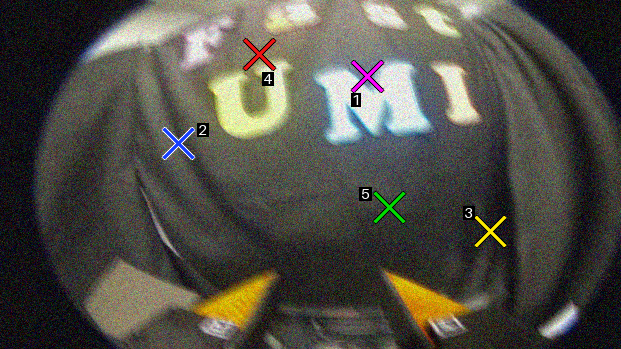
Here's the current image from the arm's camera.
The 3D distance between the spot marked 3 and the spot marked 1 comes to 95.0 cm.
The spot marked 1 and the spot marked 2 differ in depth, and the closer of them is the spot marked 1.
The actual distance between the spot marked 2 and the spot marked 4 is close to 53.4 cm.
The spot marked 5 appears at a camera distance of 67.7 cm.
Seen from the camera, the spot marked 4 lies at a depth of 65.1 cm.
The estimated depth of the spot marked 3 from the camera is 60.7 cm.
